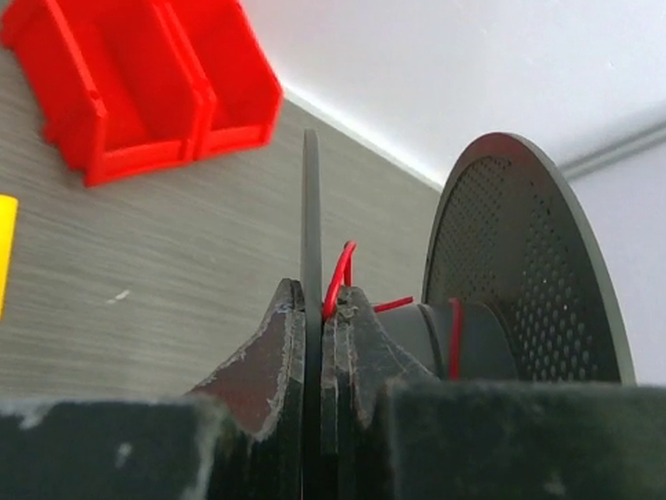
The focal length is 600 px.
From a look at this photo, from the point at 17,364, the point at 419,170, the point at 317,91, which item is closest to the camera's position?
the point at 17,364

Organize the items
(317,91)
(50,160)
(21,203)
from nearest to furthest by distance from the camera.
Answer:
(21,203) → (50,160) → (317,91)

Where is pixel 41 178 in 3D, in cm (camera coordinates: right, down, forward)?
(-23.9, -5.9, 48.4)

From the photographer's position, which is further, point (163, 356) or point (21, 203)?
point (163, 356)

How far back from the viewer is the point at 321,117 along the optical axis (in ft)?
2.726

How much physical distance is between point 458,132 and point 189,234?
509 millimetres

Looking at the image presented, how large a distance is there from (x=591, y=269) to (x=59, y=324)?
0.419 metres

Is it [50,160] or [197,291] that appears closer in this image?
[50,160]

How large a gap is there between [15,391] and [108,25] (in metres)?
0.350

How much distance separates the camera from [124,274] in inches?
20.18

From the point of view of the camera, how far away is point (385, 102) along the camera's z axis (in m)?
0.848

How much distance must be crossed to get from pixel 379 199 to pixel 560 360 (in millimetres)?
727

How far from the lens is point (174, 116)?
558 millimetres

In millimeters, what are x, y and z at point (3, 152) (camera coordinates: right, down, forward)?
(-262, -78, 467)

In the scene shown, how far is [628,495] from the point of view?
3.1 centimetres

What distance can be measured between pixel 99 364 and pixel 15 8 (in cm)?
29.7

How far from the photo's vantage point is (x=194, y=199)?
23.71 inches

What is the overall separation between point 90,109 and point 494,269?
37.7cm

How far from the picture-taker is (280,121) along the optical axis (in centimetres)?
75.2

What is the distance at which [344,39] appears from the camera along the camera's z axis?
73.6 cm

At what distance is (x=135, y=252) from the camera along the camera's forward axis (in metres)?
0.528

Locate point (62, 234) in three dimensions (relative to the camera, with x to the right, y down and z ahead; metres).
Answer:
(-0.219, -0.013, 0.481)

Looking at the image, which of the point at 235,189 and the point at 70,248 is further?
the point at 235,189
